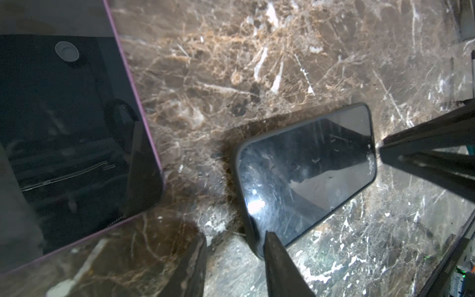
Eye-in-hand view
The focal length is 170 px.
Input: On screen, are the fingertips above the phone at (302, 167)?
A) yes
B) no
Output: B)
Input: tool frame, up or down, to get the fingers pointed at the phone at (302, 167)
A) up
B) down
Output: A)
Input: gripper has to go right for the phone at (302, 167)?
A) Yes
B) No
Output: A)
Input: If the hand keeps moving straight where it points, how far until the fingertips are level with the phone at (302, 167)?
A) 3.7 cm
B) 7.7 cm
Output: A)
